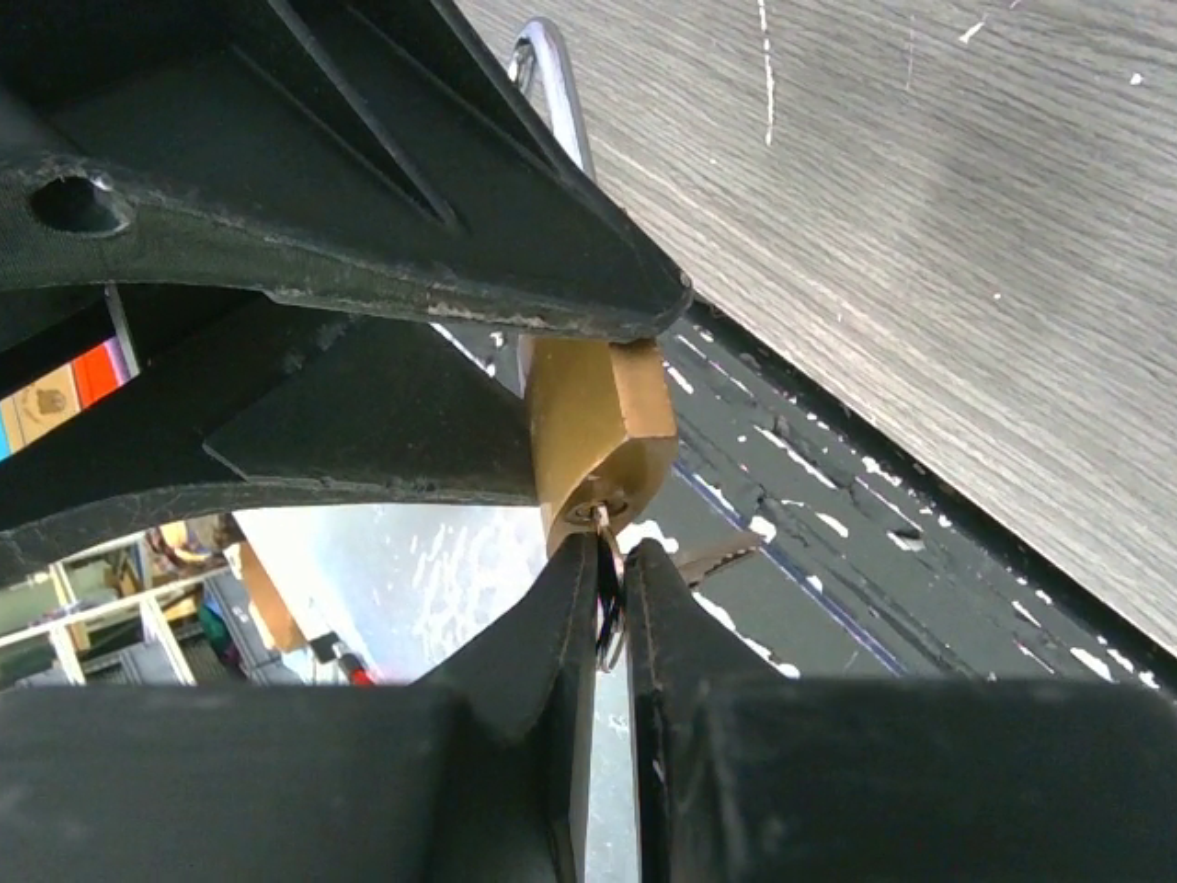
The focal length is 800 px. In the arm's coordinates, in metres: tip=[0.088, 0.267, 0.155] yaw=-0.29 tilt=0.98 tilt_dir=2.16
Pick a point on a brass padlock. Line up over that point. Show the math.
Brass padlock: pixel (598, 400)
Spot straight below the gripper: (970, 413)
Offset right in the picture ≈ 0.008 m (as if seen from straight overhead; perspective puts the point's pixel left of the landing spot)
Offset up in the picture ≈ 0.032 m
Picture right, in the arm's axes = (cos(yaw), sin(yaw)) = (cos(-0.29), sin(-0.29)) = (0.958, -0.286)
Picture up, in the arm's axes = (-sin(yaw), cos(yaw)) = (0.286, 0.958)
Move = offset right × picture right + offset up × picture up = 0.008 × (0.958, -0.286) + 0.032 × (0.286, 0.958) = (0.017, 0.028) m
New position = tip + move = (0.088, 0.267) + (0.017, 0.028) = (0.105, 0.295) m
Length of the move = √(0.017² + 0.028²) = 0.033 m
Already lined up (within 0.02 m)? 0.033 ≥ 0.02, so no
